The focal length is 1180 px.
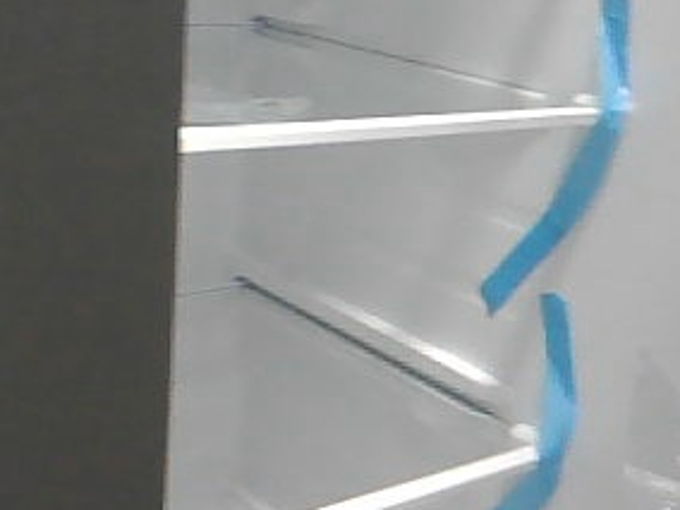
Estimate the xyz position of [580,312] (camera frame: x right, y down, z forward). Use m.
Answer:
(0.139, 0.034, 0.687)

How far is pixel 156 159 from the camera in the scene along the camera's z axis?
345 mm

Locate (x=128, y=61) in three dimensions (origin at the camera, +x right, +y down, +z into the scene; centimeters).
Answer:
(-5.8, -5.3, 32.7)

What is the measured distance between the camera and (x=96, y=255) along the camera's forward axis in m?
0.342

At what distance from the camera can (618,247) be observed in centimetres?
65.9

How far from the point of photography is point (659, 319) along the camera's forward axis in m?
0.624

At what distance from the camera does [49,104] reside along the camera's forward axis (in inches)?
12.39

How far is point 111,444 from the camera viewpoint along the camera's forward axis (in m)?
0.369

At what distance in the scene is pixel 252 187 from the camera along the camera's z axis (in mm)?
921

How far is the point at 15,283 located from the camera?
12.87 inches

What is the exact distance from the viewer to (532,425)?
2.377ft
